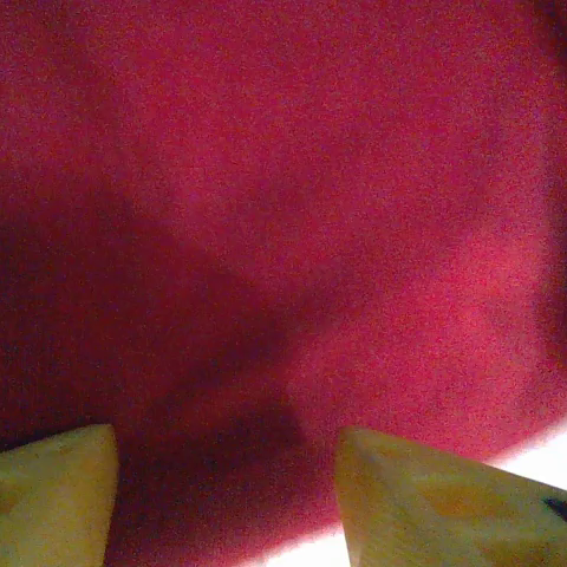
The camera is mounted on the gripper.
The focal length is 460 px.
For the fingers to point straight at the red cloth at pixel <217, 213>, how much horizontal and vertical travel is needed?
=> 0.2 centimeters to the left, 4.4 centimeters up
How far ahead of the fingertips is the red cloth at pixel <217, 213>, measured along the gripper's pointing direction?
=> 2.0 centimeters
